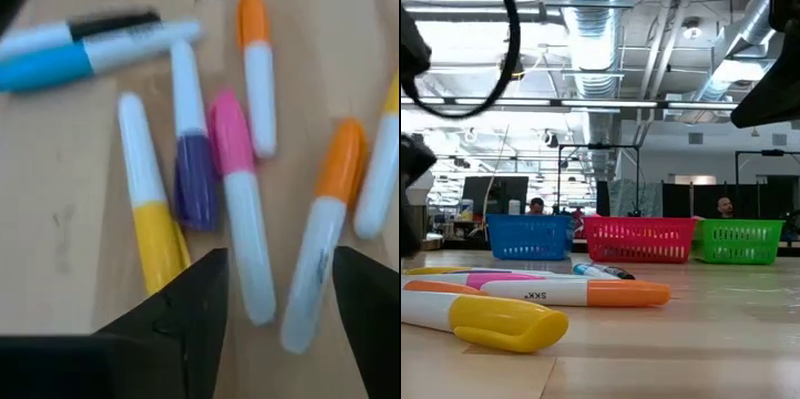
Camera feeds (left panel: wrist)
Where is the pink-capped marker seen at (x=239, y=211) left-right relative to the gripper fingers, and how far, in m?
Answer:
0.014 meters left
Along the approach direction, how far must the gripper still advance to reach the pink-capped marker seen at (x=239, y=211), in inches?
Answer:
around 0.7 inches
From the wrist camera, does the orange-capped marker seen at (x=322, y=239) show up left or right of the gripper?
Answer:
right
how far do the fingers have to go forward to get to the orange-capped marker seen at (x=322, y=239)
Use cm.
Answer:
around 1.2 centimeters
